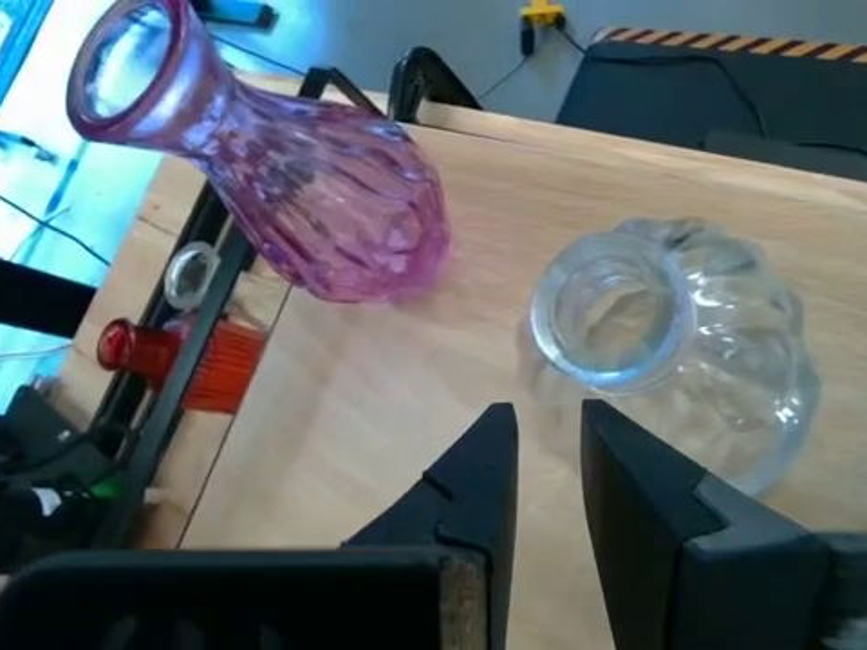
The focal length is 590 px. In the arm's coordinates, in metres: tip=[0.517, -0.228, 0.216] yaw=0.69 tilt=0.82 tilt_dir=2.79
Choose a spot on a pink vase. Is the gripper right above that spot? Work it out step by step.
Pink vase: at (322, 174)
Going straight down, the gripper lands at: (642, 457)
Error right in the image ~ -0.064 m
Error up in the image ~ 0.073 m
Image right, in the arm's axes = (cos(yaw), sin(yaw)) = (cos(0.69), sin(0.69)) = (0.771, 0.637)
Image up, in the arm's axes = (-sin(yaw), cos(yaw)) = (-0.637, 0.771)
Move = error right * image right + error up * image up = -0.064 * (0.771, 0.637) + 0.073 * (-0.637, 0.771) = (-0.096, 0.016) m
New position = tip + move = (0.517, -0.228) + (-0.096, 0.016) = (0.421, -0.212) m
Length of the move = sqrt((-0.096)**2 + 0.016**2) = 0.097 m
Lined up (within 0.02 m)? 0.097 >= 0.02, so no
